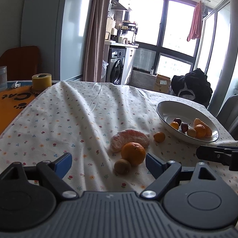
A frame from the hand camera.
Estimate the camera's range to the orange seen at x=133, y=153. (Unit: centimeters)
22.2 cm
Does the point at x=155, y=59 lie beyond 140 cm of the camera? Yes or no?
yes
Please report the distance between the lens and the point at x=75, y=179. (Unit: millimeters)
188 mm
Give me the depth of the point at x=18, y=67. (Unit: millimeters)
789 mm
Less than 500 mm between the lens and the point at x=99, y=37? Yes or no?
no
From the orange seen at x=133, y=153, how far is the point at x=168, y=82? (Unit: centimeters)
246.5 cm
